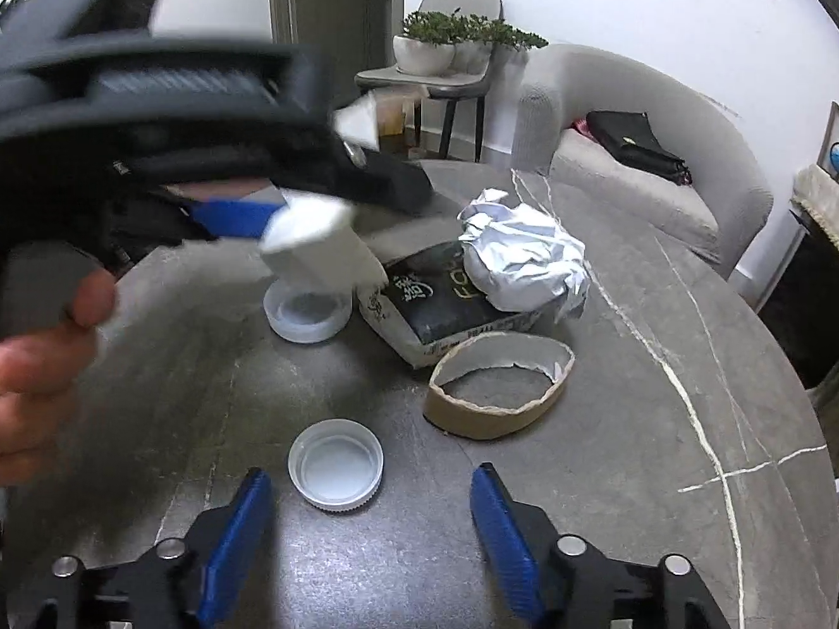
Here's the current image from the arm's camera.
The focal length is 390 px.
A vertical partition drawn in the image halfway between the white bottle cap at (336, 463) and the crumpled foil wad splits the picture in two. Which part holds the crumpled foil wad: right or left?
Right
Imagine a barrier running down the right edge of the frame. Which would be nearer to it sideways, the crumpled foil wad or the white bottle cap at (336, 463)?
The crumpled foil wad
